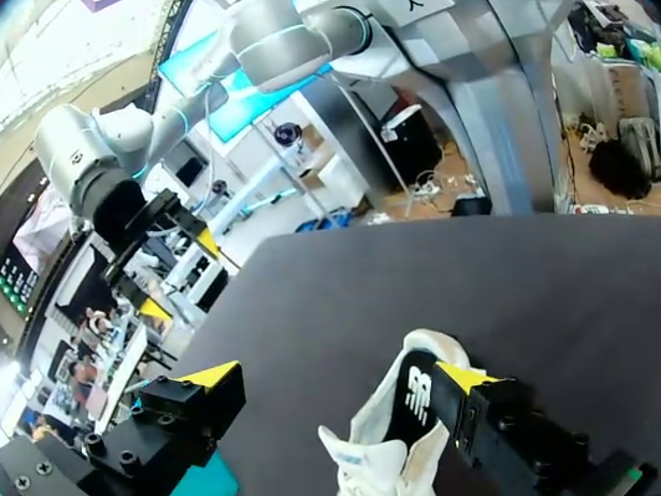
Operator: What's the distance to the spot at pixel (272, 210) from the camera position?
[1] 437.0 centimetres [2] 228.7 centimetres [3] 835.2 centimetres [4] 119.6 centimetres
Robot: 1
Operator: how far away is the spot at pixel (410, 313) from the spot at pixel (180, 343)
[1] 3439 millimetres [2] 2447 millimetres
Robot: 2
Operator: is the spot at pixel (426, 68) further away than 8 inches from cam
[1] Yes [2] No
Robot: 1
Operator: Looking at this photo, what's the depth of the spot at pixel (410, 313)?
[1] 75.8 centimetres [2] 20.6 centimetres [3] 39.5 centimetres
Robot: 3
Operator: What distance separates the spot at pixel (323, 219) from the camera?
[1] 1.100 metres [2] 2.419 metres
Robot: 2
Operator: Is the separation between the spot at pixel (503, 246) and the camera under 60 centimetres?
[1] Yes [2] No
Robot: 1
